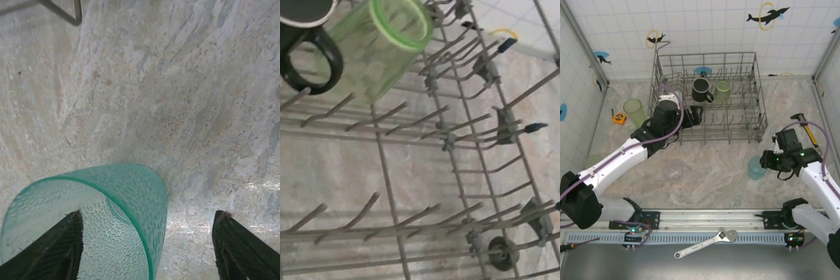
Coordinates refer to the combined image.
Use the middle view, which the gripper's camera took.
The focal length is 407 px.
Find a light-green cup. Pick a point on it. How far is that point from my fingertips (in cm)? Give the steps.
Where the fingertips would meet: pixel (389, 277), depth: about 9.6 cm
Light-green cup: pixel (385, 37), depth: about 32.8 cm
Forward = object depth - fingertip depth = 32.8 - 9.6 = 23.2 cm
Right of the fingertips: about 0.0 cm
Down from the fingertips: about -11.4 cm
Total distance = sqrt(forward^2 + right^2 + down^2) = sqrt(23.2^2 + 0.0^2 + (-11.4)^2) = 25.8 cm
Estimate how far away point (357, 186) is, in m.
0.397
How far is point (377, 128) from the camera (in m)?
0.439
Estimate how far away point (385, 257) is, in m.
0.376
